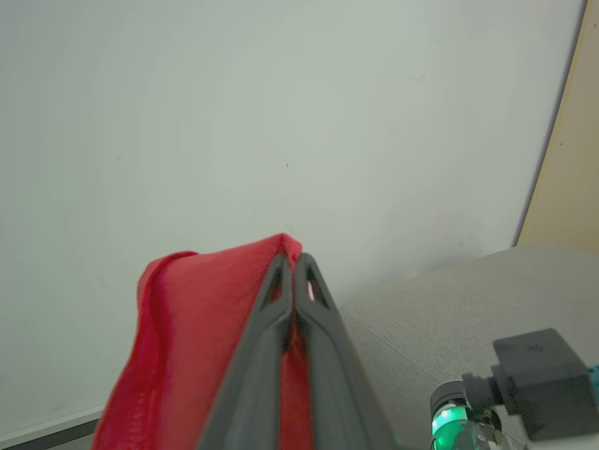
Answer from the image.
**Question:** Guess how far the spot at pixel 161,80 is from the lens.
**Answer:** 54.1 centimeters

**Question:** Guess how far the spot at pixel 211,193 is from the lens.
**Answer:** 65.0 centimeters

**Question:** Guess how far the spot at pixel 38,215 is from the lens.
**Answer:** 48.7 centimeters

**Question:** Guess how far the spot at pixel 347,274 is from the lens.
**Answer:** 96.6 centimeters

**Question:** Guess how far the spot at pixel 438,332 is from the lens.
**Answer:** 55.3 centimeters

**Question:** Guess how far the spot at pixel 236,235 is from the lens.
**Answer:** 71.1 centimeters

